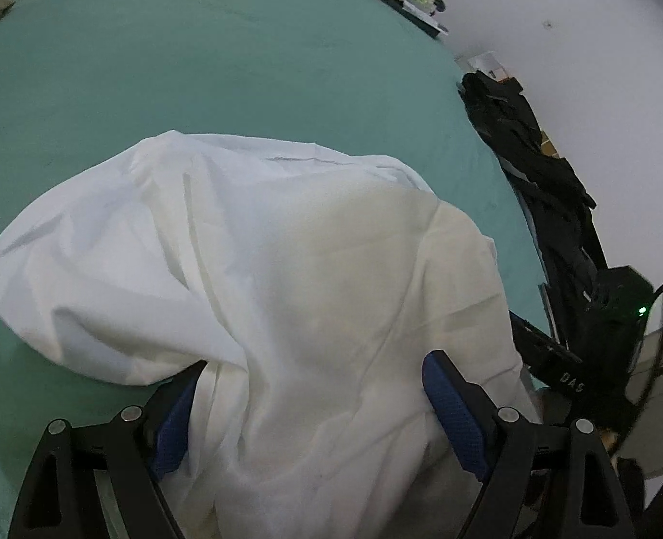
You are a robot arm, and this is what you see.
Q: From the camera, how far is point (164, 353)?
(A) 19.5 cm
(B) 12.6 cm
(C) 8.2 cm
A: C
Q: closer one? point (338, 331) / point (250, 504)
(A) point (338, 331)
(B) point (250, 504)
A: B
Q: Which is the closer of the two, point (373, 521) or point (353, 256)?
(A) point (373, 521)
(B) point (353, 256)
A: A
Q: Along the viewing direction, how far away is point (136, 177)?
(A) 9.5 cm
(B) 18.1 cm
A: A
